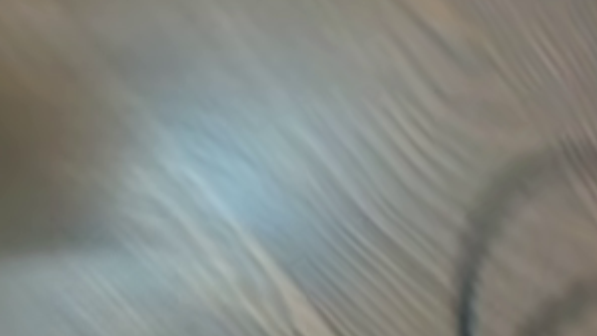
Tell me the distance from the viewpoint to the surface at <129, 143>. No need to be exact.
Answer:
Roughly 24 cm
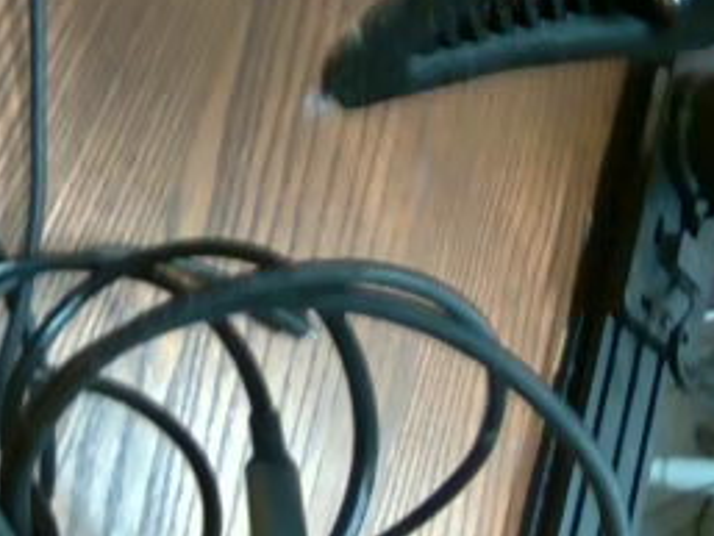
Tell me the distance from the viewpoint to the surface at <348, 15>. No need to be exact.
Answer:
Roughly 33 cm
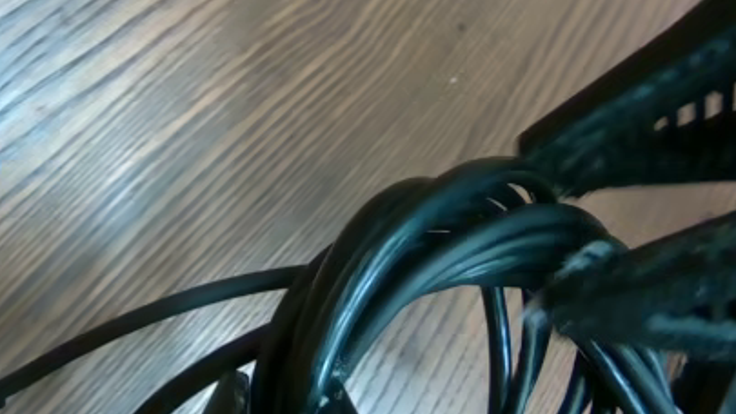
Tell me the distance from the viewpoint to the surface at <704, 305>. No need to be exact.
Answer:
Roughly 10 cm
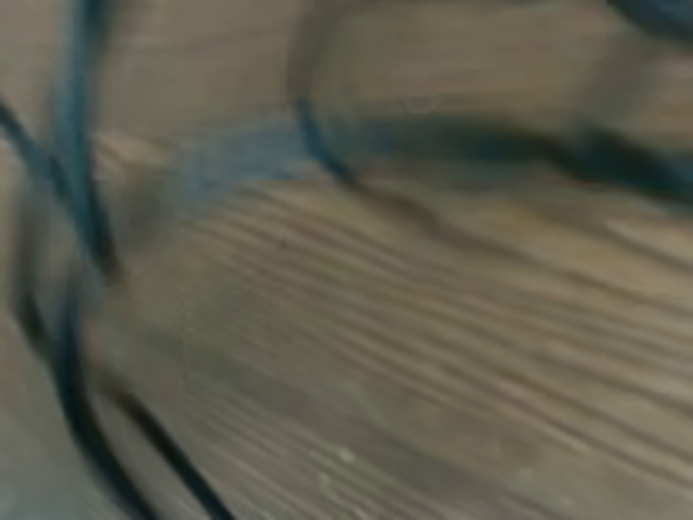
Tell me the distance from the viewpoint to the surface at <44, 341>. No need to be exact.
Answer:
Roughly 47 cm
